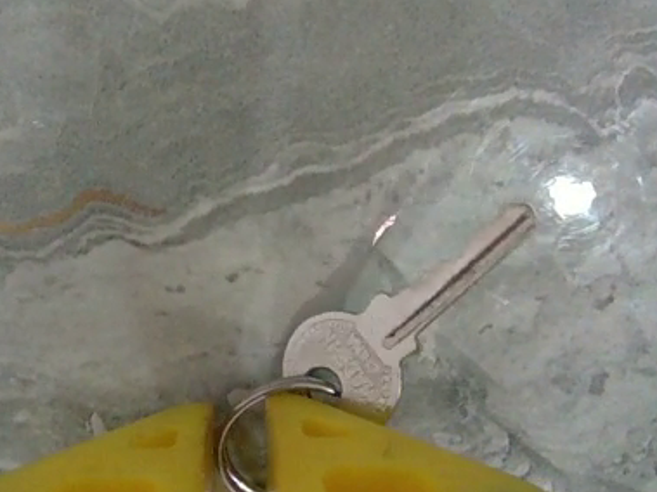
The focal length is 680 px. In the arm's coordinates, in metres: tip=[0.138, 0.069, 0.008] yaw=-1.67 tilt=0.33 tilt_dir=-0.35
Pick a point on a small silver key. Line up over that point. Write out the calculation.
Small silver key: at (406, 312)
Going straight down, the gripper lands at: (241, 431)
Error right in the image ≈ 0.024 m
Error up in the image ≈ 0.015 m
Image right, in the arm's axes = (cos(yaw), sin(yaw)) = (cos(-1.67), sin(-1.67)) = (-0.099, -0.995)
Image up, in the arm's axes = (-sin(yaw), cos(yaw)) = (0.995, -0.099)
Move = error right * image right + error up * image up = 0.024 * (-0.099, -0.995) + 0.015 * (0.995, -0.099) = (0.013, -0.025) m
Target = tip + move = (0.138, 0.069) + (0.013, -0.025) = (0.151, 0.044) m
Distance to move = sqrt(0.013^2 + (-0.025)^2) = 0.028 m
Lined up already (within 0.02 m)? 0.028 >= 0.02, so no
